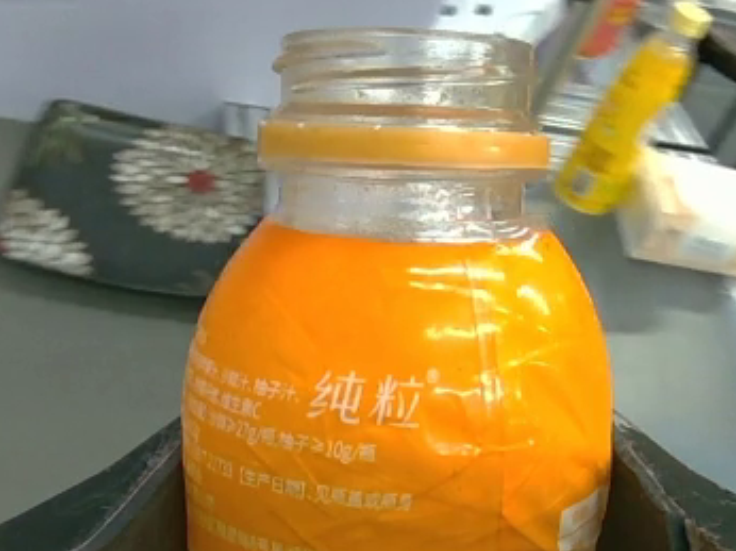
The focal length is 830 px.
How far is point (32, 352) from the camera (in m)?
0.569
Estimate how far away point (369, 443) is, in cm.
9.4
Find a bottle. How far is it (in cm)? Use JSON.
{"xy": [396, 394], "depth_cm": 9.5}
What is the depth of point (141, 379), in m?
0.582
